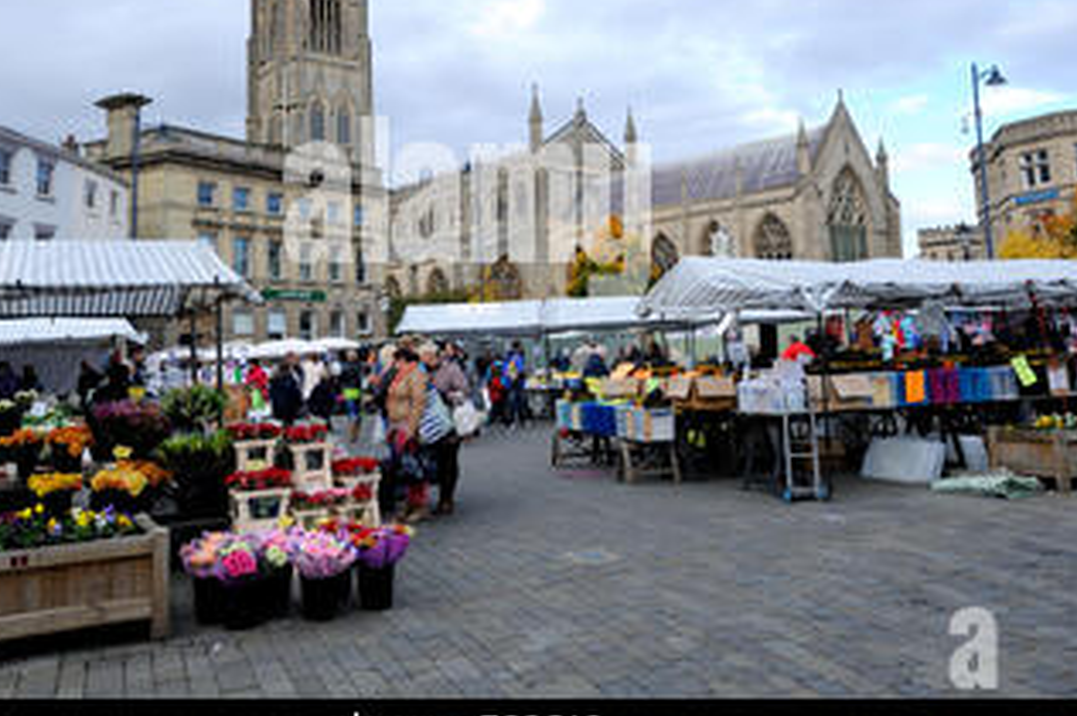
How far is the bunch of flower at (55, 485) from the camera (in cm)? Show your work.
Edge pixels: (27, 486), (83, 482)
Actual span: about 42.2 cm
Span in the image = sqrt((83 - 27)^2 + (486 - 482)^2) = 56 px
Focal length: about 810 px
Depth = focal length * actual span / span in the image = 810 * 42.2 / 56 = 610.4 cm
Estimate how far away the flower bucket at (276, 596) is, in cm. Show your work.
Edge pixels: (277, 568), (275, 618)
Actual span: about 34.3 cm
Span in the image = sqrt((277 - 275)^2 + (618 - 568)^2) = 50 px
Depth = focal length * actual span / span in the image = 810 * 34.3 / 50 = 555.7 cm
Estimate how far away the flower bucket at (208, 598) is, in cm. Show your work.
Edge pixels: (206, 577), (207, 624)
Actual span: about 32.0 cm
Span in the image = sqrt((207 - 206)^2 + (624 - 577)^2) = 47 px
Depth = focal length * actual span / span in the image = 810 * 32.0 / 47 = 551.5 cm
